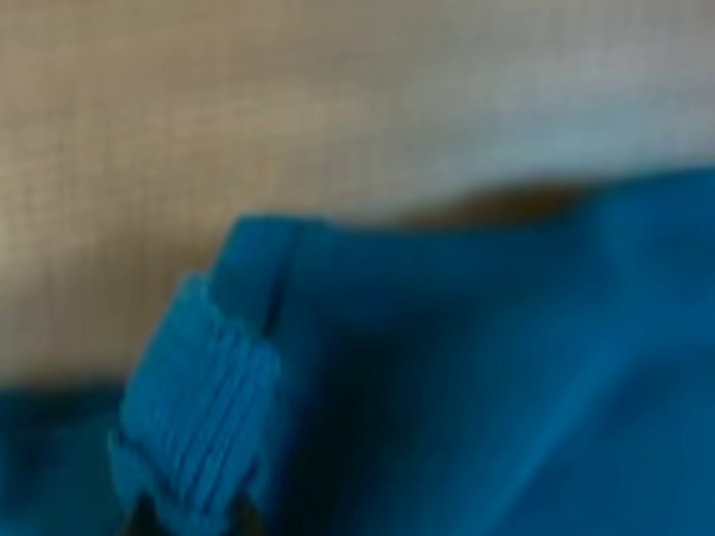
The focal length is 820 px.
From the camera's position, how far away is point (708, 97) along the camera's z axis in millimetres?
322

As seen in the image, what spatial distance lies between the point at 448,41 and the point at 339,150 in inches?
2.13

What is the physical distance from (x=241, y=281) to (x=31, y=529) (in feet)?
0.30

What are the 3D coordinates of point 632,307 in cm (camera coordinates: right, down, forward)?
(8.7, 1.2, 28.9)

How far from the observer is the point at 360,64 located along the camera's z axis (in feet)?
0.89

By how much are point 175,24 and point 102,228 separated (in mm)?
68

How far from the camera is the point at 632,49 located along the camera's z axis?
0.31m

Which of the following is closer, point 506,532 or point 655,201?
point 506,532

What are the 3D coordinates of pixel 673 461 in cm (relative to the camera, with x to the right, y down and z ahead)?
(10.3, 6.4, 29.9)

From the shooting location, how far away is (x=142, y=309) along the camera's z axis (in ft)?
0.80

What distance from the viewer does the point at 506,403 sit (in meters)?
0.27

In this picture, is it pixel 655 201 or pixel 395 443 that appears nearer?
pixel 395 443

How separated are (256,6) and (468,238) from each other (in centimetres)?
10.1

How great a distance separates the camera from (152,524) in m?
0.08

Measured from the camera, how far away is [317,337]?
25.8cm

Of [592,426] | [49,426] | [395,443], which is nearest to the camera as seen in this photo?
[49,426]

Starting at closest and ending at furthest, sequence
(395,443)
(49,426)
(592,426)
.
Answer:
1. (49,426)
2. (395,443)
3. (592,426)

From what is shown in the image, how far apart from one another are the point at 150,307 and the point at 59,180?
4.7 centimetres

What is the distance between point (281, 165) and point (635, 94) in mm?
134

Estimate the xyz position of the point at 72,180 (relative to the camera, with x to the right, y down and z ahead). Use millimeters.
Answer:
(-86, -26, 236)

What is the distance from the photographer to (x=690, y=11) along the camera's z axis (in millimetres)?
319

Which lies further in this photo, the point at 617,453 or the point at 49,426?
the point at 617,453

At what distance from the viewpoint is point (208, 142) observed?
0.25 meters
